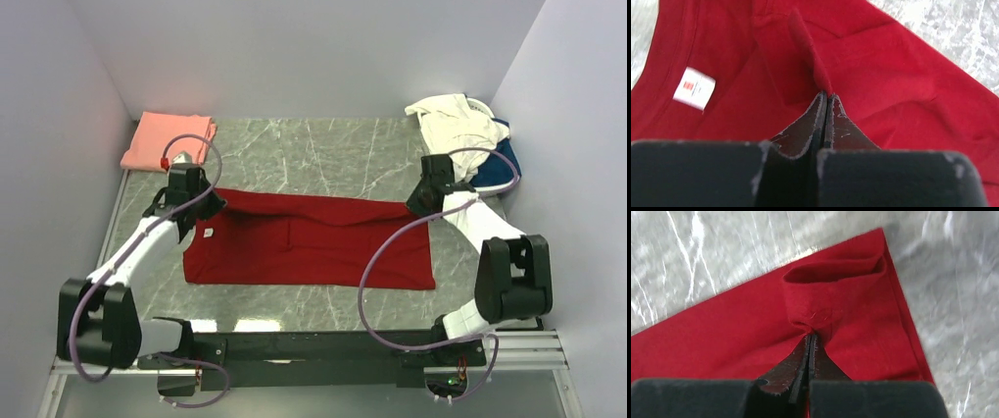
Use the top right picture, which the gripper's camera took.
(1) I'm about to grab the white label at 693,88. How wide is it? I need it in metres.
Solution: 0.025 m
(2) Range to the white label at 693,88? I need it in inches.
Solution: 8.2 in
